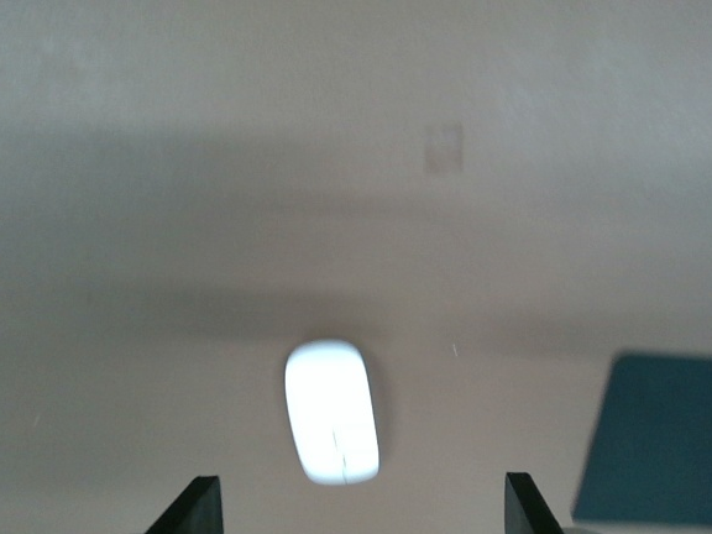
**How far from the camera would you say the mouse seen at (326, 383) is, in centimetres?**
33.1 cm

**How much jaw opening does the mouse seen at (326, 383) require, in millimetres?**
58 mm

